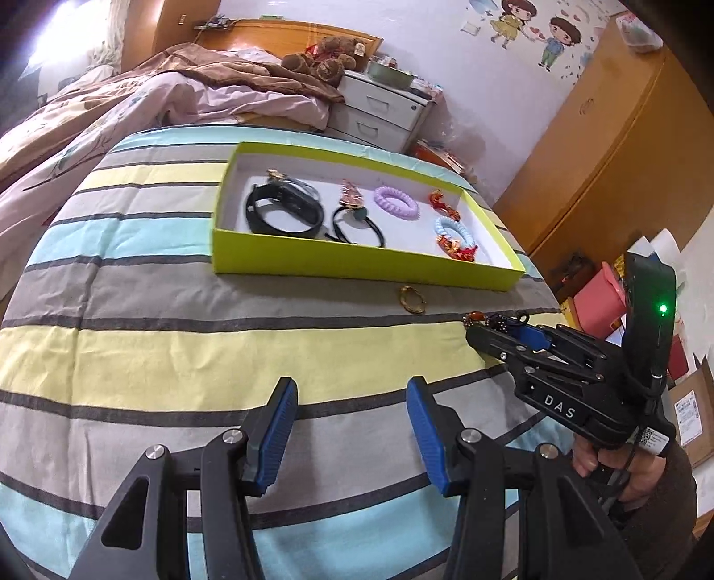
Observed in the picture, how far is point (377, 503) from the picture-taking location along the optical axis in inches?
4.41

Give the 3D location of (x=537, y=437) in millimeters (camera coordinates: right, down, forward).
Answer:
(144, 99, 163)

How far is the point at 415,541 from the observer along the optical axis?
10.2 centimetres

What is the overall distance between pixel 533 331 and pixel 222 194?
260mm

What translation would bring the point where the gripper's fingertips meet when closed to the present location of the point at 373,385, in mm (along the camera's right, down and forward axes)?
(11, 7, 22)

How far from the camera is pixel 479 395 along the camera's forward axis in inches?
6.77

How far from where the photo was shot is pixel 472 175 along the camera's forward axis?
1.36 metres

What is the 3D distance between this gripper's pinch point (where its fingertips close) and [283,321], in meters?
0.06

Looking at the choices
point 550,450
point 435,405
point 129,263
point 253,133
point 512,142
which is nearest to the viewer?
point 550,450

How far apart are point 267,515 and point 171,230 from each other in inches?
7.56

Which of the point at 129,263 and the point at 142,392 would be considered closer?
the point at 142,392

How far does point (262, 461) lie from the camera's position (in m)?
0.07

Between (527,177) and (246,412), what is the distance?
1553mm

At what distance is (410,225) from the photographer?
26.5 cm

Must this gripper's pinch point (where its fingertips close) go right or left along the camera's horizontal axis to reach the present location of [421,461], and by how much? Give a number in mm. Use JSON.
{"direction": "right", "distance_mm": 37}

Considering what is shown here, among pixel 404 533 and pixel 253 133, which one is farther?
pixel 253 133

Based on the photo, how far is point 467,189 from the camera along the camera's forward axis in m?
0.42

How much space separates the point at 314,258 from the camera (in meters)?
0.17

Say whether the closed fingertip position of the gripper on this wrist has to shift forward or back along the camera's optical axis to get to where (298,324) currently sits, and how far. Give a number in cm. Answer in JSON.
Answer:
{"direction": "forward", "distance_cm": 2.7}

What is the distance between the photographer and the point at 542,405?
0.388ft

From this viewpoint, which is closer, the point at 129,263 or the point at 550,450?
the point at 550,450

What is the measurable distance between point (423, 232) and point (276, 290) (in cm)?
17.1

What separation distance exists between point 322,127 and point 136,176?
107.5 centimetres

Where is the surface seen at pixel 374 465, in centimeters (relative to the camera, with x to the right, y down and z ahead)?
(1.0, 7.8, 12.4)

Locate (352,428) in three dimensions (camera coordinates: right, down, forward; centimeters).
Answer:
(-0.1, 6.0, 13.3)

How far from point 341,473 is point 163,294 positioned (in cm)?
14.0

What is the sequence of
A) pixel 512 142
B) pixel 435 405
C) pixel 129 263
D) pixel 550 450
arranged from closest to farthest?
pixel 550 450, pixel 435 405, pixel 129 263, pixel 512 142
